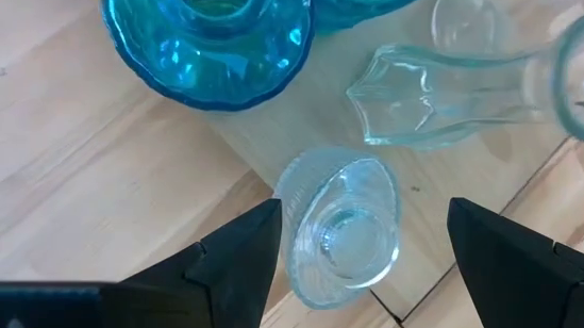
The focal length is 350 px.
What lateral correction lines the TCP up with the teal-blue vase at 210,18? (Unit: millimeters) From here, 44 millimeters to the left.
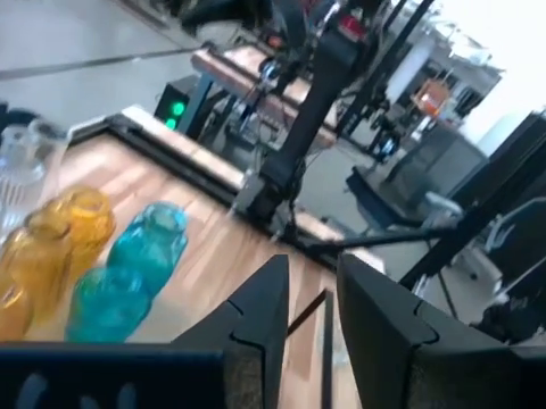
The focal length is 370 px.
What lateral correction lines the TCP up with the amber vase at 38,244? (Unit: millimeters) From here, 220 millimeters to the left.
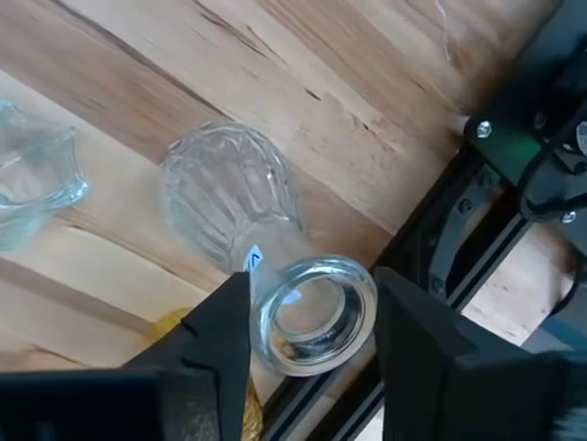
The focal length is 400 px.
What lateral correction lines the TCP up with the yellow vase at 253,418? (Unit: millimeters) From here, 20 millimeters to the left.
